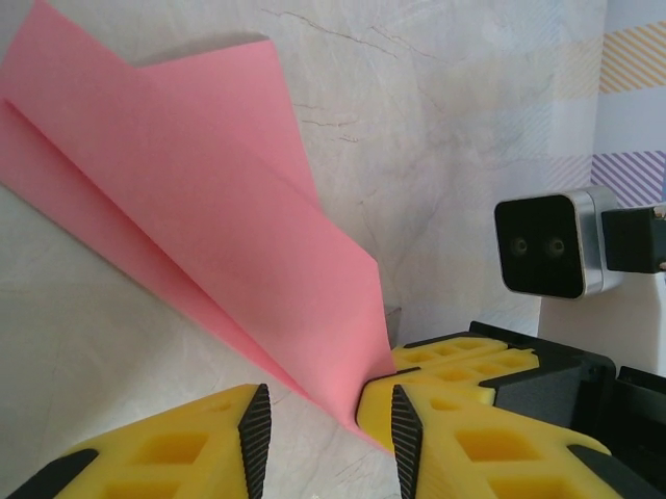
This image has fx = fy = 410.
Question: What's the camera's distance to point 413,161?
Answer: It's about 0.188 m away.

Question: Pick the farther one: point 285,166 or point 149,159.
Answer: Point 285,166, it's more distant.

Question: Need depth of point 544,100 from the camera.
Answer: Approximately 0.347 m.

